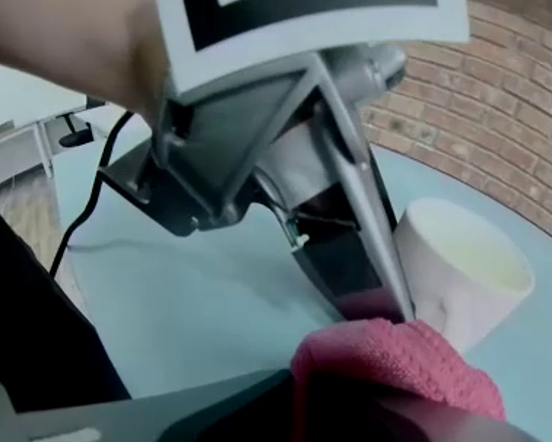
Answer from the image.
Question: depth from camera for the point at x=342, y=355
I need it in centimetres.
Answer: 7.7cm.

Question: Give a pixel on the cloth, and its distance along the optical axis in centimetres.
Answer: x=395, y=368, 6.4cm

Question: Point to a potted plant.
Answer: I don't see any potted plant in this image.

